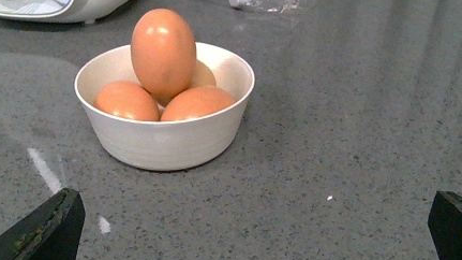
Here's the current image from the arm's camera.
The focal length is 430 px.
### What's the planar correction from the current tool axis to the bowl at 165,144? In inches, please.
Go 1.4 in to the left and 3.0 in down.

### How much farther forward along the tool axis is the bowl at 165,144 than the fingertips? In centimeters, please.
Roughly 13.0 cm.

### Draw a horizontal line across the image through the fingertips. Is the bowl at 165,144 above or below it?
The bowl at 165,144 appears above the fingertips in the image.

